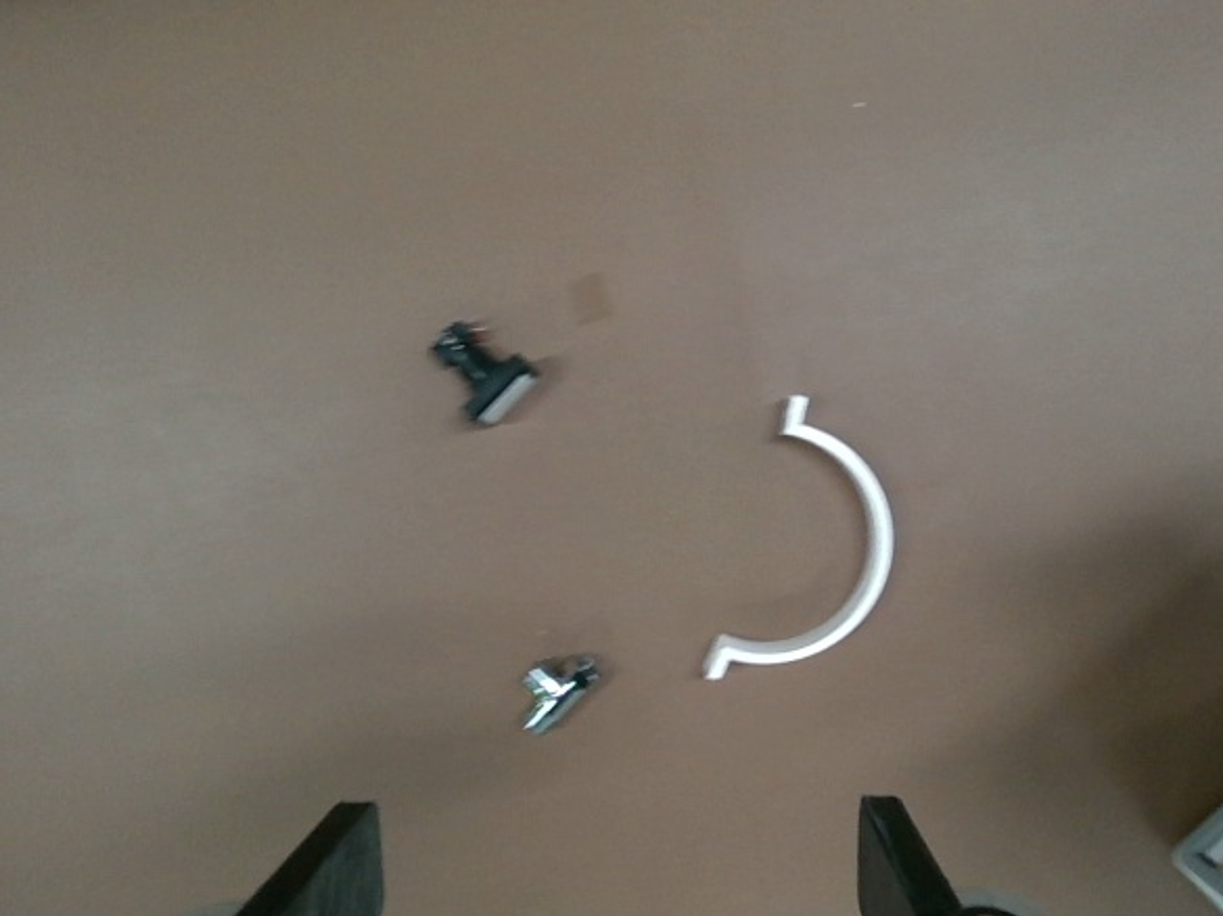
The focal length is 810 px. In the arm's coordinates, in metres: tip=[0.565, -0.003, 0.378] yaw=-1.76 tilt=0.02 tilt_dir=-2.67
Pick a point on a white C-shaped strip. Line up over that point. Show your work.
White C-shaped strip: pixel (726, 649)
Spot straight below the gripper: (652, 542)
Offset right in the picture ≈ 0.047 m
Offset up in the picture ≈ -0.071 m
Picture right, in the arm's axes = (cos(yaw), sin(yaw)) = (cos(-1.76), sin(-1.76)) = (-0.188, -0.982)
Picture up, in the arm's axes = (-sin(yaw), cos(yaw)) = (0.982, -0.188)
Move = offset right * picture right + offset up * picture up = 0.047 * (-0.188, -0.982) + (-0.071) * (0.982, -0.188) = (-0.079, -0.033) m
Target = tip + move = (0.565, -0.003) + (-0.079, -0.033) = (0.486, -0.036) m
Distance to move = sqrt((-0.079)^2 + (-0.033)^2) = 0.086 m
Lined up already (within 0.02 m)? 0.086 >= 0.02, so no
